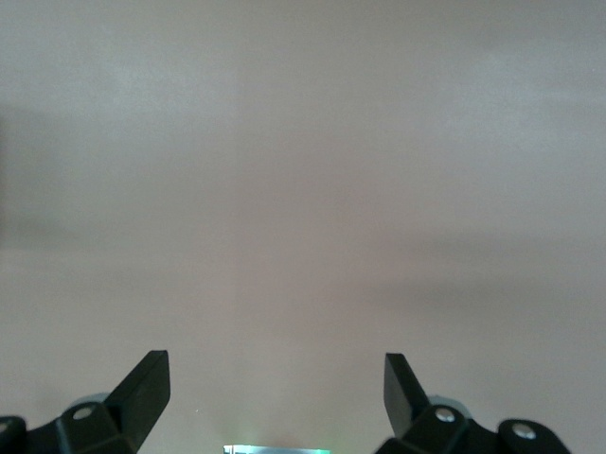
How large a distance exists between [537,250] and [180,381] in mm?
630

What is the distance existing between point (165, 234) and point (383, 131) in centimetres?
37.1

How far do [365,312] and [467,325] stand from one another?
0.172m

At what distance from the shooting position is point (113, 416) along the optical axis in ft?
0.368

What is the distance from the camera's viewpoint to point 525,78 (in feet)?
1.711

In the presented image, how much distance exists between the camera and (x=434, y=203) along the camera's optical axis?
1.841 feet

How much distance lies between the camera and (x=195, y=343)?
0.615 metres

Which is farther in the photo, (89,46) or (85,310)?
(85,310)

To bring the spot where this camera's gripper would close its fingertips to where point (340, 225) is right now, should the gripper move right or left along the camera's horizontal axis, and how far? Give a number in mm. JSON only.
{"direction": "right", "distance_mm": 65}

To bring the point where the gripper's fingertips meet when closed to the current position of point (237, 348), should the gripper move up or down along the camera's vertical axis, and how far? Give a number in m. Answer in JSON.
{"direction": "down", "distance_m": 0.143}

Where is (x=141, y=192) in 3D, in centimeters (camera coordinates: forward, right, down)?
(56.3, -25.2, -5.6)

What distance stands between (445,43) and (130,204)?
523 mm

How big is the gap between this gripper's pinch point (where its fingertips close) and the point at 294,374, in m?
0.498

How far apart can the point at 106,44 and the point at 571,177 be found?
0.712 m

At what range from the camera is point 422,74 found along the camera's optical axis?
20.55 inches

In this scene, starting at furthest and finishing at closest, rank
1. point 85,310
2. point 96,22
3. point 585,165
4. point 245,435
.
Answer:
point 245,435
point 85,310
point 585,165
point 96,22

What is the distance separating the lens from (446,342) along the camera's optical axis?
60.9 centimetres

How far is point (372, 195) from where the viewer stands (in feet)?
1.835

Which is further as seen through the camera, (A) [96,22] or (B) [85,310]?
(B) [85,310]

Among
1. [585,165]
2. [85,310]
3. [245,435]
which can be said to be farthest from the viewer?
[245,435]

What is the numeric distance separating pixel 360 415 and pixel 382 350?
131 millimetres

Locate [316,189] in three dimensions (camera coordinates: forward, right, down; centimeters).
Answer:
(55.9, 1.7, -5.9)

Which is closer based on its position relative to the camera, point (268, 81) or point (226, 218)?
point (268, 81)

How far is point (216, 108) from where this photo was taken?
0.535m

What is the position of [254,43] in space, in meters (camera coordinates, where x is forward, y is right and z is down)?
(0.516, -0.072, -0.263)

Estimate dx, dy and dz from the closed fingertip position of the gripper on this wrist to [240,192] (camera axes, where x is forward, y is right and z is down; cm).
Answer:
(39.7, -8.9, -11.5)

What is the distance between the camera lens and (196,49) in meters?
0.518
